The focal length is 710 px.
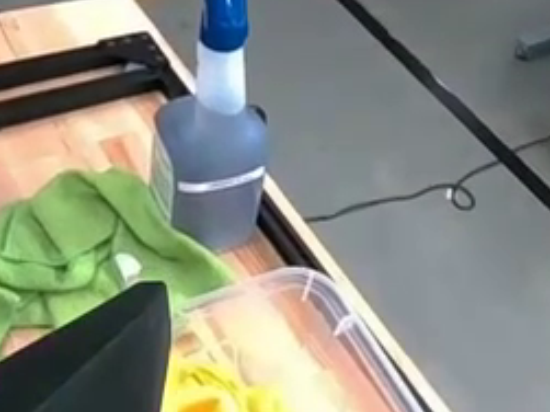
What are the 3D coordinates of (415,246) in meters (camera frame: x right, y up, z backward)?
(0.364, -0.104, -1.820)

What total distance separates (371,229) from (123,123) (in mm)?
1167

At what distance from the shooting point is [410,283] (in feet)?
5.710

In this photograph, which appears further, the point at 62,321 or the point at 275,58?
the point at 275,58

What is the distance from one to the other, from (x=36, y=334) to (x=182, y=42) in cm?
170.8

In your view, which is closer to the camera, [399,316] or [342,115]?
[399,316]

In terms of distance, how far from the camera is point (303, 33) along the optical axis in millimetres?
2339

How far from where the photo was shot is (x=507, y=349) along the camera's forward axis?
166.0 cm

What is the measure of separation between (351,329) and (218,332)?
0.175 meters

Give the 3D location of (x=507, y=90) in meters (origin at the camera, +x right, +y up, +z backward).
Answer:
(0.781, 0.386, -2.331)

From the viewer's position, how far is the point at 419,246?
1.823m

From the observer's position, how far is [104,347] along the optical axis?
81 millimetres

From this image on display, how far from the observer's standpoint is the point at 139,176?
27.88 inches

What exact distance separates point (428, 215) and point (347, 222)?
23.4cm

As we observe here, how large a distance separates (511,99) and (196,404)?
2.109 metres

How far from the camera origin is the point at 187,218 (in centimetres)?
61.0

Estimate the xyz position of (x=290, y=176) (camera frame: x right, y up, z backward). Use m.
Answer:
(0.044, 0.080, -1.910)

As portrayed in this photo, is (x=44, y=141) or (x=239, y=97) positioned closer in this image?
(x=239, y=97)

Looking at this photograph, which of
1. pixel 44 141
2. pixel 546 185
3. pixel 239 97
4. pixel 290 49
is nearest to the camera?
pixel 239 97

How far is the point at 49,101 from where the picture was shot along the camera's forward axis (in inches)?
29.14

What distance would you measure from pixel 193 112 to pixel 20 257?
0.187m

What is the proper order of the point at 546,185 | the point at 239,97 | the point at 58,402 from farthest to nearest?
the point at 546,185, the point at 239,97, the point at 58,402

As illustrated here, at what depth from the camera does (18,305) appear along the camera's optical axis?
57.7 centimetres
